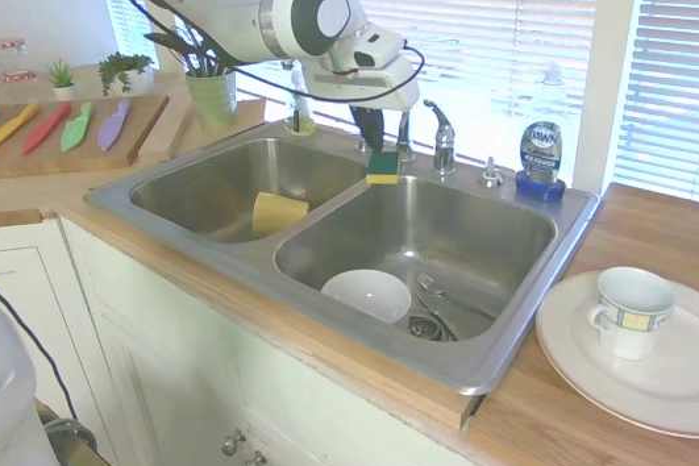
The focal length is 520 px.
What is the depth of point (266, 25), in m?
0.61
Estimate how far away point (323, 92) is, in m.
0.82
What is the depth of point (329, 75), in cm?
78.7
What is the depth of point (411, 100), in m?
0.73
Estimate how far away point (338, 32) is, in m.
0.64
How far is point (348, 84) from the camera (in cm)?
77.2
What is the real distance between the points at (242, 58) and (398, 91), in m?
0.21
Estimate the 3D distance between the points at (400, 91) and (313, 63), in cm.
15.8
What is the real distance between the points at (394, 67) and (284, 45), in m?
0.16
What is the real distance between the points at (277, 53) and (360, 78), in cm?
15.4
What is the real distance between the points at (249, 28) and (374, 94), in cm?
20.6
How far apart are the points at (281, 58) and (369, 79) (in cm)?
14.6
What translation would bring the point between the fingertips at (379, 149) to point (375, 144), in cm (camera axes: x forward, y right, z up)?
-2.2, -0.6, 0.8
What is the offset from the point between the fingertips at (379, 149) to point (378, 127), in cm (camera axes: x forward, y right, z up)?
-3.9, -0.2, 3.4
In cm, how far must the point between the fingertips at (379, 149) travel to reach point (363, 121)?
6.4
